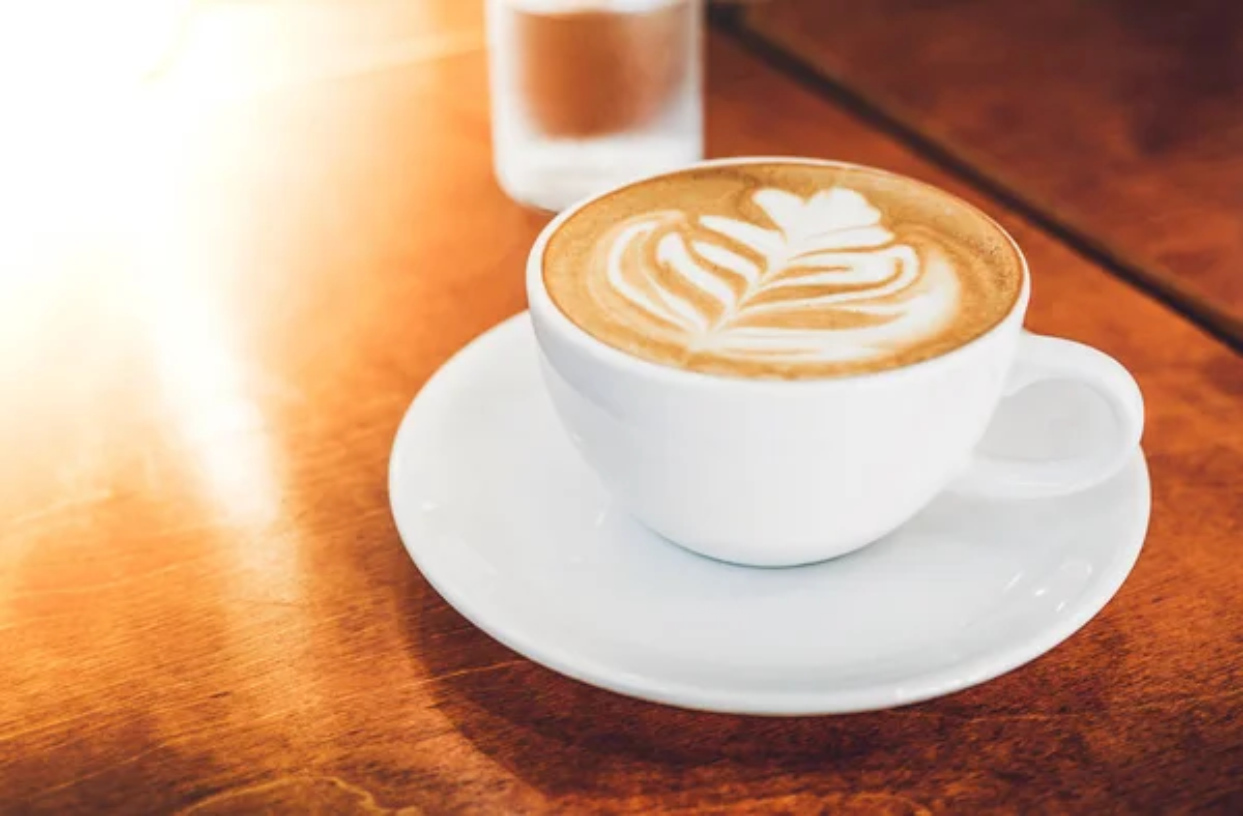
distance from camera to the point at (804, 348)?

Looks like 15.3 in.

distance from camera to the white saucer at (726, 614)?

Looks like 15.6 in.

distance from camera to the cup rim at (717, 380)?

Looks like 14.8 in.

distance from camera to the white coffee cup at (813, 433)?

Looks like 14.9 in.

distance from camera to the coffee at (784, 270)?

Looks like 16.4 in.

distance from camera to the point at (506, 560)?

Looks like 16.1 in.

